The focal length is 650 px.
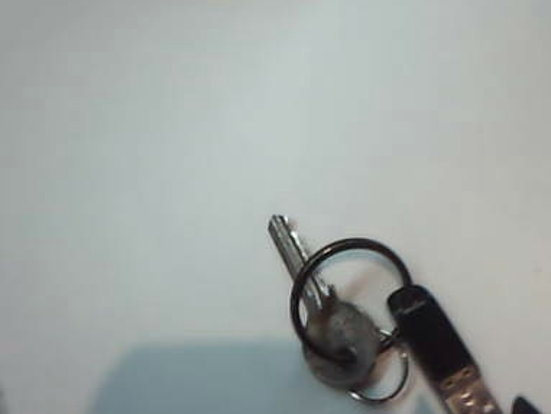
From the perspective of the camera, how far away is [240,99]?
0.21 meters

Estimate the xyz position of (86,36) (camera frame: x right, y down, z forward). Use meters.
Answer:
(-0.068, -0.061, 0.236)

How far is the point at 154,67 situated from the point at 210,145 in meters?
0.04

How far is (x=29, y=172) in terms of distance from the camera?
0.752ft

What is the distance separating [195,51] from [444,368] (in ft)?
0.42

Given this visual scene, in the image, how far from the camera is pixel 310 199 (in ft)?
0.66

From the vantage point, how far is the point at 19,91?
9.36 inches

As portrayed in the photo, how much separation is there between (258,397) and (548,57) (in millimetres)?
133

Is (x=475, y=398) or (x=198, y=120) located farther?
(x=198, y=120)

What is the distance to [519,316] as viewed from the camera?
180 mm

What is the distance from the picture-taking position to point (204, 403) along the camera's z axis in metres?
0.20

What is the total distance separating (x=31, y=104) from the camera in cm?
23.5

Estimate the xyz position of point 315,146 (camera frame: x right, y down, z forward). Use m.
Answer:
(0.013, -0.019, 0.205)

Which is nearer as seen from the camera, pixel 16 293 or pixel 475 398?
pixel 475 398

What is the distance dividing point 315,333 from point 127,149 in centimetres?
8.8

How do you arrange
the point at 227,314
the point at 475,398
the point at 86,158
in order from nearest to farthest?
the point at 475,398, the point at 227,314, the point at 86,158

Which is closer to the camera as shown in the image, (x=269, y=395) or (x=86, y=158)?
(x=269, y=395)

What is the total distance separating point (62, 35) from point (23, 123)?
35mm

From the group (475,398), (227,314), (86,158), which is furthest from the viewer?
(86,158)

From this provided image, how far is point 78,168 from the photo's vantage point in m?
0.23

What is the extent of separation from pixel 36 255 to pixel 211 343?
67mm

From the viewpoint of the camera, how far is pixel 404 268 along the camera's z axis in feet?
0.62

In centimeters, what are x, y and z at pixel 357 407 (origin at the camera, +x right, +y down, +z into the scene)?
(2.3, 5.5, 18.6)
